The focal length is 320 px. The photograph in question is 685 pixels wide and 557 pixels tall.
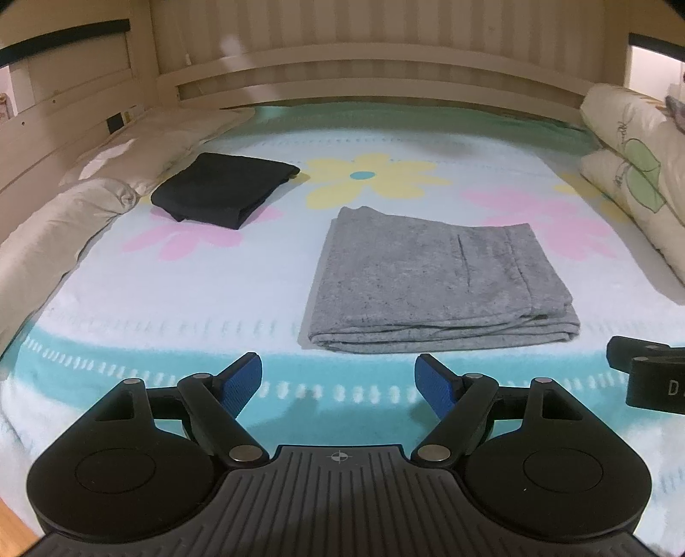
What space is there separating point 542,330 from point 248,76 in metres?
1.246

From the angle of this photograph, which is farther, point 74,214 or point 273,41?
point 273,41

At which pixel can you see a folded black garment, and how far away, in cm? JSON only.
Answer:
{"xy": [223, 189], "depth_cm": 54.3}

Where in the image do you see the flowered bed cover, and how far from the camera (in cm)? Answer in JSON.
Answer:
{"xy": [214, 300], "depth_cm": 37.6}

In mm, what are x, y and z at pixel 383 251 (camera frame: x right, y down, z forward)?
(48, -48, 369)

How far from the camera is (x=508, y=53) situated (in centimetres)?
80.7

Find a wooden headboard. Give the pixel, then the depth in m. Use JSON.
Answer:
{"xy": [364, 73], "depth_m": 0.954}

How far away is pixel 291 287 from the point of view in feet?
1.271

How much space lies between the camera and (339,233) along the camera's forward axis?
1.351 feet

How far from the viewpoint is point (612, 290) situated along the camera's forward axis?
342 mm

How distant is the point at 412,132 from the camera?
80.8 centimetres

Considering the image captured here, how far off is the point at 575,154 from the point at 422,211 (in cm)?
73.9

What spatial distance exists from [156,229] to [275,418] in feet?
1.489

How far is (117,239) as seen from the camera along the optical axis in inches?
20.22

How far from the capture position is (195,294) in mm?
387

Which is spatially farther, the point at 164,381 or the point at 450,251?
the point at 450,251

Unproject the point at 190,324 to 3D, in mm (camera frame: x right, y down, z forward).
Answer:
(-180, 37, 349)

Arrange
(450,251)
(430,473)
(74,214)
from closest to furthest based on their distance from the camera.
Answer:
1. (430,473)
2. (450,251)
3. (74,214)

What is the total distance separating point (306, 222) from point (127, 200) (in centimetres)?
47.1

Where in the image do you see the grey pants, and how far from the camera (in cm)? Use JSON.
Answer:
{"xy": [433, 279], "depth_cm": 32.5}

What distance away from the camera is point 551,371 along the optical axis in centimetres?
26.8
